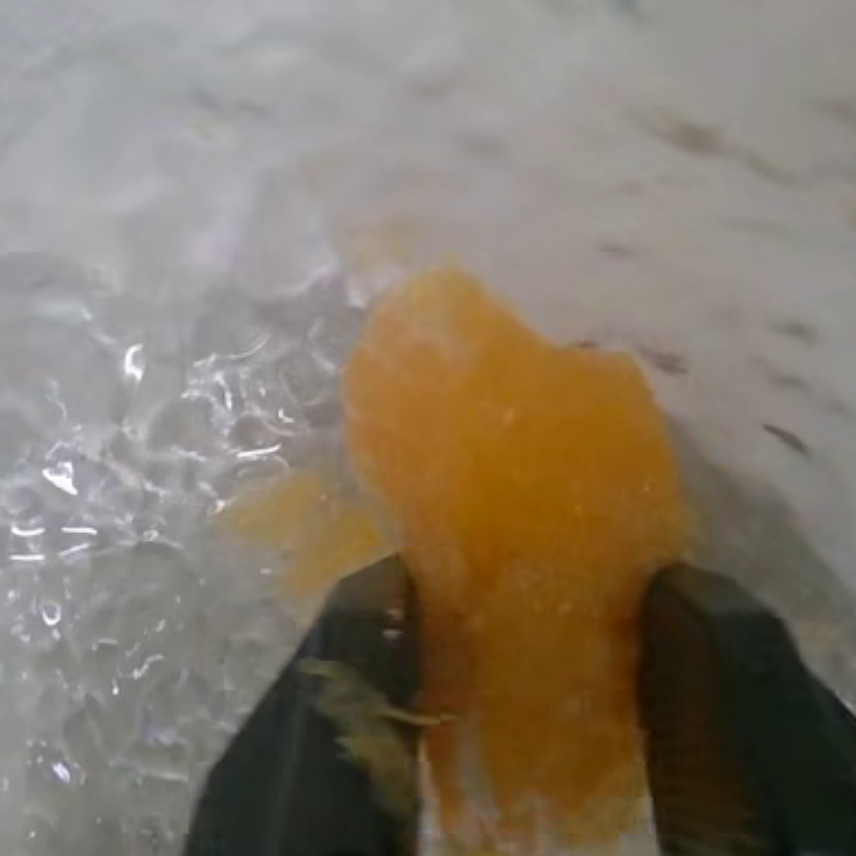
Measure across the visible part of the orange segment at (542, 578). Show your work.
Physical size ~ 6.1 cm
Opposite edges: (468, 277), (607, 836)
Apparent size = sqrt((607 - 468)**2 + (836 - 277)**2) = 576 px
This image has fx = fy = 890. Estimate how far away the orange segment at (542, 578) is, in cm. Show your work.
Depth = focal length * physical size / apparent size = 890 * 6.1 / 576 = 9.4 cm
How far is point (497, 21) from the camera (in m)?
0.104
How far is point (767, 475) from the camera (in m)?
0.102
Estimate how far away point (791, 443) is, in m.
0.101
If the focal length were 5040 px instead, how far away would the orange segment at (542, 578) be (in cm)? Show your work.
Depth = focal length * physical size / apparent size = 5040 * 6.1 / 576 = 53.4 cm
